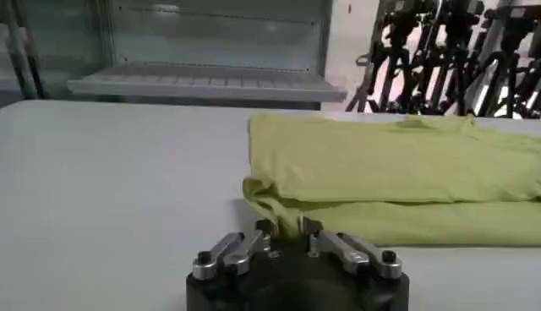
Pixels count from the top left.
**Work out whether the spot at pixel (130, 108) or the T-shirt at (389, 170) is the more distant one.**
Probably the spot at pixel (130, 108).

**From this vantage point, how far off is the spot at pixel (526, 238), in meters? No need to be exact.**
About 0.24 meters from the camera.

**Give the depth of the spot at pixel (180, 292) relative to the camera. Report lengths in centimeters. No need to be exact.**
I'd say 17 centimeters.

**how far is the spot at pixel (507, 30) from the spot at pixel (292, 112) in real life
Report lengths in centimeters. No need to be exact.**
About 126 centimeters, straight-line.

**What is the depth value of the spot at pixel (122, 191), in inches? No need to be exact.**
About 10 inches.

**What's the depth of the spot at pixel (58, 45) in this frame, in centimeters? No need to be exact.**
It's about 83 centimeters away.

